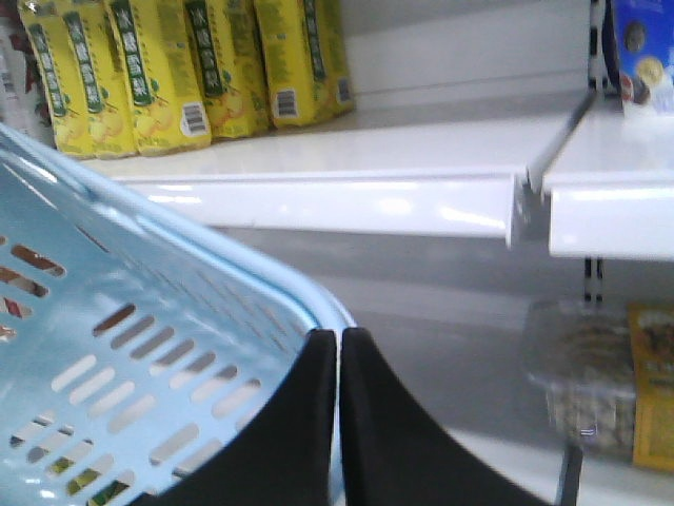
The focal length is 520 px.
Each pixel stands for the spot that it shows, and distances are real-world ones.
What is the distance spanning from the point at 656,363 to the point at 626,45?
0.824ft

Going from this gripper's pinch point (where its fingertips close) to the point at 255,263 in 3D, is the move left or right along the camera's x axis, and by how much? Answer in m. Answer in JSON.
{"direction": "left", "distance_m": 0.024}

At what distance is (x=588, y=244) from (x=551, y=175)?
0.108ft

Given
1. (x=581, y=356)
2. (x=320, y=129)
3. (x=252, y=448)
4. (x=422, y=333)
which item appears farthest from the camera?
(x=422, y=333)

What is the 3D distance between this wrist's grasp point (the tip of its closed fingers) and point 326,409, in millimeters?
36

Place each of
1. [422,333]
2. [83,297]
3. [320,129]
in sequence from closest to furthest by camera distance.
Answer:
[83,297] < [320,129] < [422,333]

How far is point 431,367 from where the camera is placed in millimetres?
632

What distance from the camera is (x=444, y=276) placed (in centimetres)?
69.5

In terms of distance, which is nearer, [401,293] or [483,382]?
[483,382]

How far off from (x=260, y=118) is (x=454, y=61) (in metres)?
0.225

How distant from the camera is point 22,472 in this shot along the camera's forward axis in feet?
1.050

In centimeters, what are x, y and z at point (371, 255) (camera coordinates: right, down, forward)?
(4.9, 2.6, 74.5)

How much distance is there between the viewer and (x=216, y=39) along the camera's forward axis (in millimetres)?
507

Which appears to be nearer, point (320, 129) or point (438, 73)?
point (320, 129)

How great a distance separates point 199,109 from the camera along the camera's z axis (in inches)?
19.73

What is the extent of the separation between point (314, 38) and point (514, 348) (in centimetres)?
43.0

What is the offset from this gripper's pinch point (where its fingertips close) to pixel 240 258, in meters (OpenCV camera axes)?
(-0.029, -0.024, 0.035)

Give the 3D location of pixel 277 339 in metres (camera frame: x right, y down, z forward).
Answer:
(-0.027, 0.046, 0.234)

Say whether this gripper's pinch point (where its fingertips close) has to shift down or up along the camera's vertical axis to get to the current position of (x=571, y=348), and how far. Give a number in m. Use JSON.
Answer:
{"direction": "down", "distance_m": 0.069}

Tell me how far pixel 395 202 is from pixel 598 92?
32.5 cm

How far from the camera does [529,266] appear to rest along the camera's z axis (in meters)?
0.631

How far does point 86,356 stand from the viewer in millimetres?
340

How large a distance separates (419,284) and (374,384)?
0.640 meters

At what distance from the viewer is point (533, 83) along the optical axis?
1.814ft

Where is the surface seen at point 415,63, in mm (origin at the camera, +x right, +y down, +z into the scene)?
(91, -201, 606)

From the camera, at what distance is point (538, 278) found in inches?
24.84

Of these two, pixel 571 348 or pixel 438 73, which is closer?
pixel 571 348
